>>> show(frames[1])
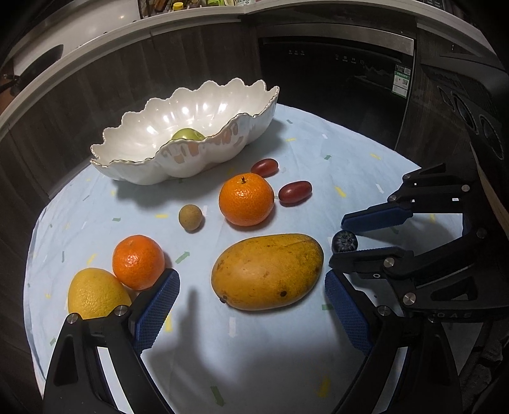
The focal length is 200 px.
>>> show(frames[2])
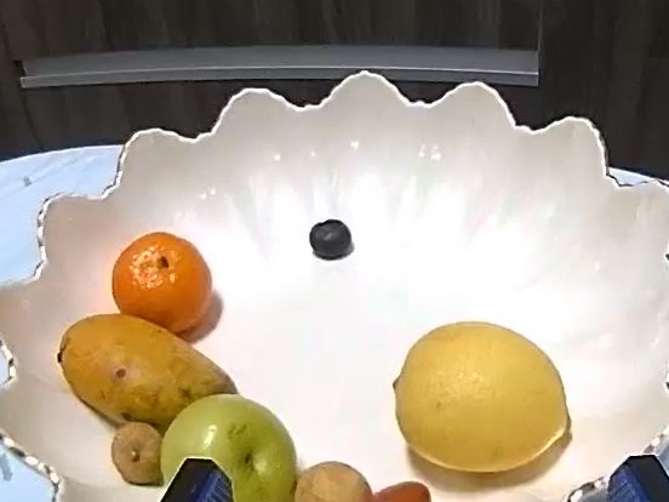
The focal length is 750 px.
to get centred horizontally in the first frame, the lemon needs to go right.
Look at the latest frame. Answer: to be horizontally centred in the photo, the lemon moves left.
